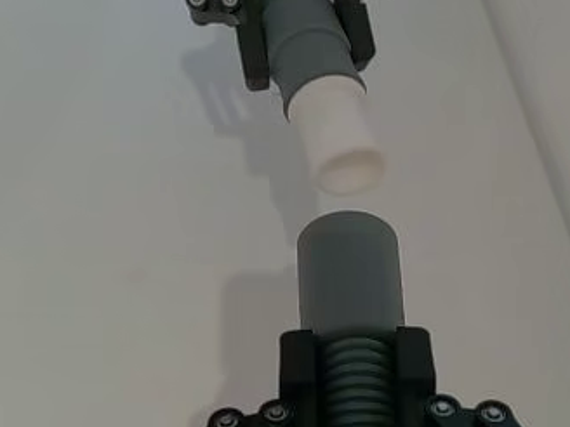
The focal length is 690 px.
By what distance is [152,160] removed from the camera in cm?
33.9

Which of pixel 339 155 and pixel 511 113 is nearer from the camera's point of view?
pixel 339 155

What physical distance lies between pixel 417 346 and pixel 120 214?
196mm

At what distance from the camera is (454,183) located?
15.51 inches

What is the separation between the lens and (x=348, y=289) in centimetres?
17.0

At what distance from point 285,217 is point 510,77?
20.3 cm

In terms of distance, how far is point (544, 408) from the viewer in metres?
0.344

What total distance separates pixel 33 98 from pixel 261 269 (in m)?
0.135

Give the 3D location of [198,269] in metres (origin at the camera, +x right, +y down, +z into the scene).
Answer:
(-0.040, 0.027, 0.320)

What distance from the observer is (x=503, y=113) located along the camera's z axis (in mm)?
433

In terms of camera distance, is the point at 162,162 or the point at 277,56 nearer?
the point at 277,56

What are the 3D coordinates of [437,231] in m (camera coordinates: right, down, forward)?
(0.084, 0.010, 0.374)

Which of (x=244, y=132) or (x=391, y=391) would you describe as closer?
(x=391, y=391)

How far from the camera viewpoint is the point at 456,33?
17.91 inches

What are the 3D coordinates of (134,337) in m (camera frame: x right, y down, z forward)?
(-0.065, 0.054, 0.298)

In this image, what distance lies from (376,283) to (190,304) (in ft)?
0.514

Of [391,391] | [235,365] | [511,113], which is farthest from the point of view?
[511,113]

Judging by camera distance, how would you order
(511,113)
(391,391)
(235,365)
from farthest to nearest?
(511,113), (235,365), (391,391)

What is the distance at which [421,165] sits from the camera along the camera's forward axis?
0.393 m

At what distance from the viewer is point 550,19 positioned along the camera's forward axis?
0.436 m

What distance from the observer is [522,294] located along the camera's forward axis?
0.375m

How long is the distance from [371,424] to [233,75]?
26.1 centimetres
